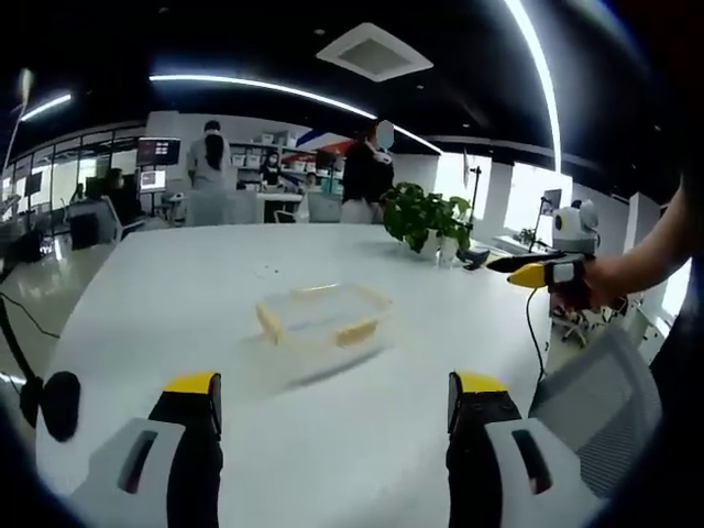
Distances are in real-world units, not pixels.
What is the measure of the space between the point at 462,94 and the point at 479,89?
0.368 m

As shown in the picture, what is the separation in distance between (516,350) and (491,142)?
595.3 centimetres

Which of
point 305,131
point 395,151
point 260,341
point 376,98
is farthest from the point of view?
point 395,151

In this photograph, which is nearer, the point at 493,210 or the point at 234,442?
the point at 234,442

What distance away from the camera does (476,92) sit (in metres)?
2.464

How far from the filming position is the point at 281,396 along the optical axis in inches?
9.10

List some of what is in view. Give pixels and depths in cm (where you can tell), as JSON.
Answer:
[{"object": "grey chair", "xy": [600, 396]}, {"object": "potted green plant", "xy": [428, 221], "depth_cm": 78.9}, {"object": "clear plastic food container", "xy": [320, 318]}, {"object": "white round table", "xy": [165, 297], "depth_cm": 36.1}]

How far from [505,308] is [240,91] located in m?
5.479

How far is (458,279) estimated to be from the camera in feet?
2.358

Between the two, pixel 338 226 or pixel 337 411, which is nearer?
pixel 337 411

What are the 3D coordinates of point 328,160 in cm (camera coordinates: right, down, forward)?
(-33.8, -224.6, 458.4)

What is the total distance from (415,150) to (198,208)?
6.318 m

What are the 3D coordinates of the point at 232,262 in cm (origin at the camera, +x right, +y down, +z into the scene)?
(-30.8, -1.0, 59.2)

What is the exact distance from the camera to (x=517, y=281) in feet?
0.683

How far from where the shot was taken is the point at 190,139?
3.611m

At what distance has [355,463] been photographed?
0.531ft

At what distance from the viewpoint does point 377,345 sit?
352 mm

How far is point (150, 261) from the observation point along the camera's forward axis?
496 millimetres
